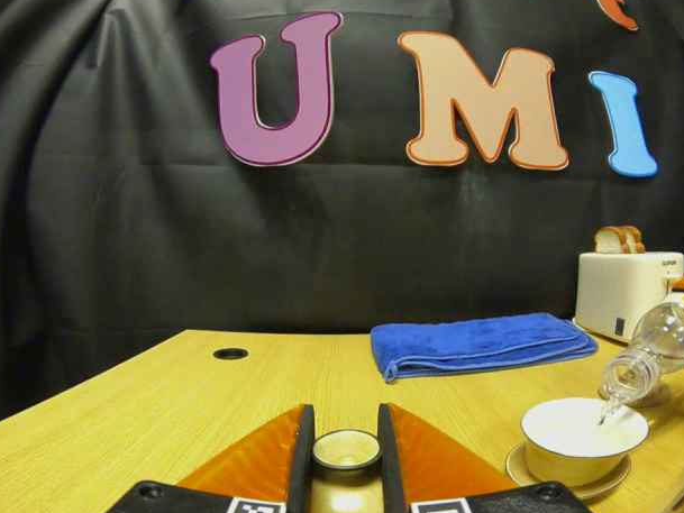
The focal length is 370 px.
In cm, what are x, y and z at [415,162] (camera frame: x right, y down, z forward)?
(12.5, -18.4, 58.9)

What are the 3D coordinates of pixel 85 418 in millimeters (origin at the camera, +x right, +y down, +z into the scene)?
(-237, 170, 237)

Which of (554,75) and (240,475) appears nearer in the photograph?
(240,475)

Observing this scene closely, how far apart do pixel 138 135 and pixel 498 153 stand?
2.167ft

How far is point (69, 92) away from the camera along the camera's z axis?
0.440 m

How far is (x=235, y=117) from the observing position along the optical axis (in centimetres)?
58.6

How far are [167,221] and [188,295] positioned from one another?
0.524ft

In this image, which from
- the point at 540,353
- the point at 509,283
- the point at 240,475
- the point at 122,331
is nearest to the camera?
the point at 240,475

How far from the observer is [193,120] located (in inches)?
23.18

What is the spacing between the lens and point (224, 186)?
2.011 ft

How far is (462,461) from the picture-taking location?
9.6 centimetres

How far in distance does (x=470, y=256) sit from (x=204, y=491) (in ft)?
1.972

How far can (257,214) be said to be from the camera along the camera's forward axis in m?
0.623

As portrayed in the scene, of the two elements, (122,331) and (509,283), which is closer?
(122,331)

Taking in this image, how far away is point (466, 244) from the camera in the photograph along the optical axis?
0.608 meters

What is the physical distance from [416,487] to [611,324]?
55.6 cm

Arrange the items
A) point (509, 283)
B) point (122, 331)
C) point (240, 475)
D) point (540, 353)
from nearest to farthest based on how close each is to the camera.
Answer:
1. point (240, 475)
2. point (540, 353)
3. point (122, 331)
4. point (509, 283)

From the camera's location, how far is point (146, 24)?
522 mm

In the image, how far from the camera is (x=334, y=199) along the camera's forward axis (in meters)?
0.609

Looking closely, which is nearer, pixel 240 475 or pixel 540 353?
pixel 240 475

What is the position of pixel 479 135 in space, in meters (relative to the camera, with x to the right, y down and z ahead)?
(0.244, -0.245, 0.575)

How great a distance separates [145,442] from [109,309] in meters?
0.390

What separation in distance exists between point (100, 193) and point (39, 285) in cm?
20.9
